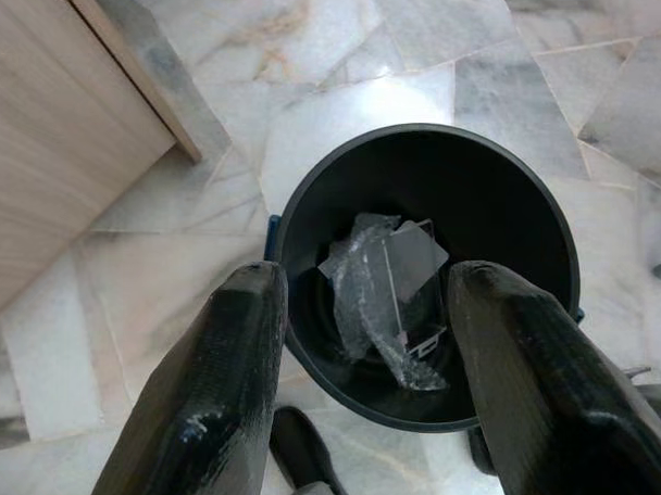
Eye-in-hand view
(1) Identify the one closer to the camera: the point at (x=174, y=39) or the trash @ (x=387, y=293).
Solution: trash @ (x=387, y=293)
(2) Camera-to-point at (x=444, y=29) range? (in inches) Round it.
Solution: 30
(3) I wonder if the point at (x=284, y=229) is further away from the camera than the point at (x=257, y=157).
Solution: no
(4) Quick one: the point at (x=339, y=273) or the point at (x=29, y=290), which is farther out from the camera?
Solution: point at (x=29, y=290)
(5) How far apart are the point at (x=339, y=273) and the point at (x=444, y=29) in real space, point to point? (in inches) Round it.
Solution: 19
(6) I want to know how far the trash @ (x=387, y=293) is from the point at (x=29, y=290). (in inches) Round it.
Solution: 20
